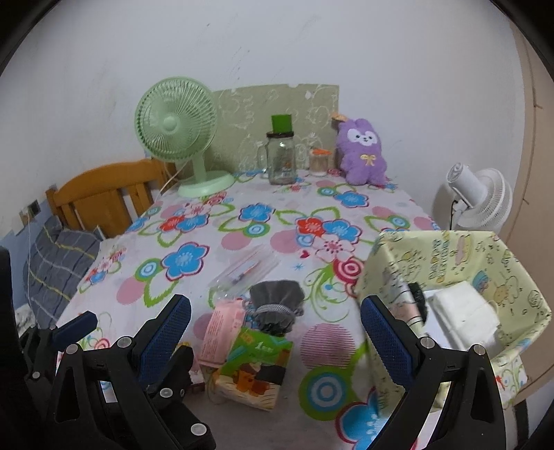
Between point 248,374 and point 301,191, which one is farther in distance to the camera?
point 301,191

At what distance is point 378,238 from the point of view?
7.07 inches

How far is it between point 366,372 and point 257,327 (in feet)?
0.42

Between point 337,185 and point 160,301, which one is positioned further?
point 337,185

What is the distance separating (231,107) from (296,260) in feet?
1.73

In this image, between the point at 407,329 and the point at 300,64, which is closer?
the point at 407,329

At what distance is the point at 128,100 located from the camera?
1.671 ft

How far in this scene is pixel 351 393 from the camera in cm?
14.8

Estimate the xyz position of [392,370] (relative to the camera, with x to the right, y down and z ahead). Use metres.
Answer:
(0.048, 0.055, 0.066)

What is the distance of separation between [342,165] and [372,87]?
296mm

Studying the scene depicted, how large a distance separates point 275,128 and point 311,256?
0.35 meters

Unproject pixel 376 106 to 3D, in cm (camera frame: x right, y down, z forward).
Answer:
(31.9, -41.5, 52.6)

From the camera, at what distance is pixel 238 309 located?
0.23 metres

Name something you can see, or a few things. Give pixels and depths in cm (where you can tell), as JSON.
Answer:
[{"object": "fabric bin", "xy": [450, 263], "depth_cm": 18.9}, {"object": "white fan", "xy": [481, 197]}, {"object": "grey drawstring pouch", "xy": [277, 305], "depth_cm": 19.9}, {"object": "purple plush", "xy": [364, 152], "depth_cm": 50.5}, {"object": "green tissue pack", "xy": [256, 367], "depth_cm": 15.6}, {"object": "small cup", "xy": [319, 163], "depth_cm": 57.6}]

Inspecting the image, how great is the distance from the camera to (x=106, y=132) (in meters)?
0.56

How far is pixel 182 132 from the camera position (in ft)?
1.32

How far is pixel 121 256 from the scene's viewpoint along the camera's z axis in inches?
13.24

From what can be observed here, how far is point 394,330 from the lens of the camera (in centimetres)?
7.4
